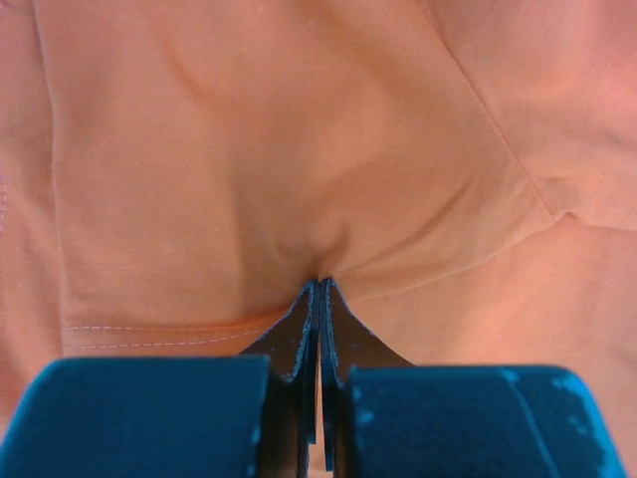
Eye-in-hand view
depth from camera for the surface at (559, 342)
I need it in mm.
180
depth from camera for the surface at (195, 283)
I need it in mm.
142
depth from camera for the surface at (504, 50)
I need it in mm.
125
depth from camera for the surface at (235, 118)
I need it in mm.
126
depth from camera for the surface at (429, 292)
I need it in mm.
162
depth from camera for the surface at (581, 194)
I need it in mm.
148
